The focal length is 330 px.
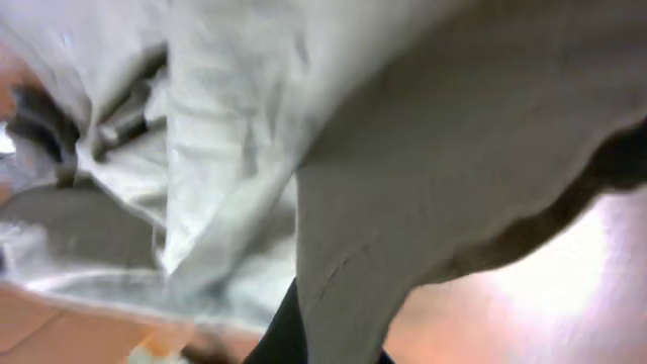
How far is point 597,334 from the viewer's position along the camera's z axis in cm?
14.3

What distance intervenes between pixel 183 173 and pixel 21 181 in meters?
0.473

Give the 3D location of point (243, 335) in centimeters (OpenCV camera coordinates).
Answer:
(-9.8, 19.7, 41.5)

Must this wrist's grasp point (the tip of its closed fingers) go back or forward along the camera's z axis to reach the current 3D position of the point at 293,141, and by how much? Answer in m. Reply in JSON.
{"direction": "forward", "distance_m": 0.066}

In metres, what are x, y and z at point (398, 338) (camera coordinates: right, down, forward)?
(0.055, 0.111, 0.229)

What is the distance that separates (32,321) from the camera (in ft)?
2.569

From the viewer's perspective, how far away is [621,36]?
9.6 centimetres

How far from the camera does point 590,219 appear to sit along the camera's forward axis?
0.406ft

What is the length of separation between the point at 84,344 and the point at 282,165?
998 millimetres

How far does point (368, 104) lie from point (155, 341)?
971 mm

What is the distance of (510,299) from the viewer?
6.36 inches

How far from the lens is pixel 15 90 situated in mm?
433

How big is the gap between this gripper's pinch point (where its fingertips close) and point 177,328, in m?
0.636

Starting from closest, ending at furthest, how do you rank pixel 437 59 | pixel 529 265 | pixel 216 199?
1. pixel 437 59
2. pixel 529 265
3. pixel 216 199

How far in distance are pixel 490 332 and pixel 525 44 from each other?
148mm

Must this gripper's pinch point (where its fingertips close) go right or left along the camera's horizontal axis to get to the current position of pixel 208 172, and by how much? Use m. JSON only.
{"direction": "left", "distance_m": 0.060}

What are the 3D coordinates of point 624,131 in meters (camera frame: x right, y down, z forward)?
(0.097, -0.016, 0.104)

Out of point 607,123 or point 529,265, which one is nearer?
point 607,123

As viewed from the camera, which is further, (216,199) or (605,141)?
(216,199)

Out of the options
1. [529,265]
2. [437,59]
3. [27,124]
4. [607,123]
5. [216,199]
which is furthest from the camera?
[27,124]

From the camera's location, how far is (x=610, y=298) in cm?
13.3

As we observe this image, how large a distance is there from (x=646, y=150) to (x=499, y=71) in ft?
0.170

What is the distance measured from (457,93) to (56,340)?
107.5 centimetres

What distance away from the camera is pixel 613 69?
100mm

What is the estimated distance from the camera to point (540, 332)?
16.0 cm

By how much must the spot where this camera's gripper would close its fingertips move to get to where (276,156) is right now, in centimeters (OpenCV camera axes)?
(-2.2, -4.7, 7.0)

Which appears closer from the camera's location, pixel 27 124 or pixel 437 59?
pixel 437 59
